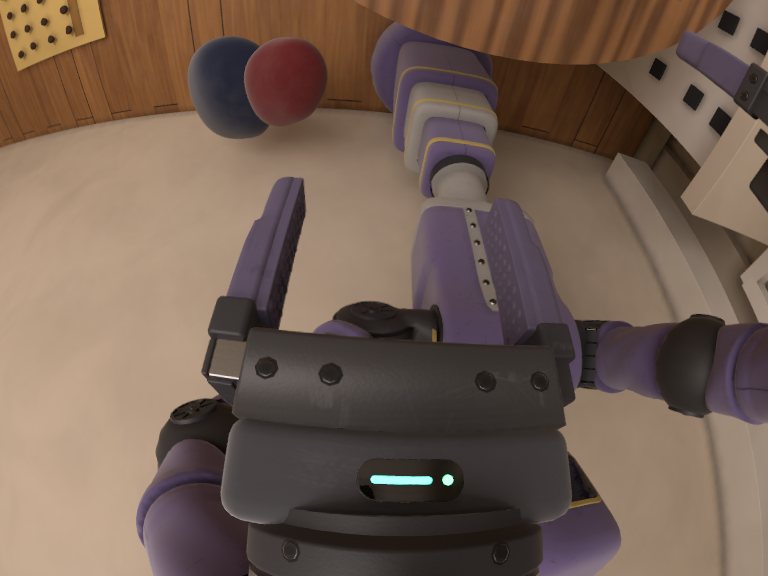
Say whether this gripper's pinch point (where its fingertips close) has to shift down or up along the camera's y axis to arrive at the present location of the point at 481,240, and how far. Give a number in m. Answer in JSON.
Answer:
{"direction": "up", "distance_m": 0.034}

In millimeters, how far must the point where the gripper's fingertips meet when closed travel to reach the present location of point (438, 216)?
389

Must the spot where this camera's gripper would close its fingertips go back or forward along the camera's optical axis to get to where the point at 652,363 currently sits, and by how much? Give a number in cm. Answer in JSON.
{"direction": "forward", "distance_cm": 12.5}

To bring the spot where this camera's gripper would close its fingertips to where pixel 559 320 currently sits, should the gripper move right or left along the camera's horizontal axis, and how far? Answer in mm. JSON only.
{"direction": "right", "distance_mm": 45}

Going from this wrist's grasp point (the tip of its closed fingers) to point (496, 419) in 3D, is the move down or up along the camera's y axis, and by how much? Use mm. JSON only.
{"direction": "down", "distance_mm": 58}

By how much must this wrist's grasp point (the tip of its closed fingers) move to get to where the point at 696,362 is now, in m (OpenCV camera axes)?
(0.223, 0.086, 0.054)

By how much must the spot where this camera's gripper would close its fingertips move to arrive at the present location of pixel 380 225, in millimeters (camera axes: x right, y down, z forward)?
(-15, -138, 817)

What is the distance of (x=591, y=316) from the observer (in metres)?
0.838

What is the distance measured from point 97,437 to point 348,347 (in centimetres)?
81.7

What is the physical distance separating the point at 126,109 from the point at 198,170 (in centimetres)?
78.8

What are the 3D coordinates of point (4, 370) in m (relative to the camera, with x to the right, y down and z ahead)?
(-1.046, 0.227, 0.538)

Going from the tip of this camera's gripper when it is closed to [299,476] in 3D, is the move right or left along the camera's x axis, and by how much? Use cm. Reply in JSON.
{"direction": "left", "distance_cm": 2.0}

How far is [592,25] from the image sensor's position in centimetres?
40.6

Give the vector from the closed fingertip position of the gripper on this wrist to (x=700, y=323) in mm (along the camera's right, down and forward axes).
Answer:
(239, 59, 66)

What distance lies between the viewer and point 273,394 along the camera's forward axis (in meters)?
0.063

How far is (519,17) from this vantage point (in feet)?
1.389

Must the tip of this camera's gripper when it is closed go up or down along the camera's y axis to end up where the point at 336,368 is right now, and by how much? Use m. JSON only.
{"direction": "down", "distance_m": 0.047}

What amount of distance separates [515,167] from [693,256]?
734 mm

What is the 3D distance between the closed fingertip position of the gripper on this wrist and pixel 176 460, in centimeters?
17.2

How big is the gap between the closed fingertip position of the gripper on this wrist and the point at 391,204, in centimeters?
89.6
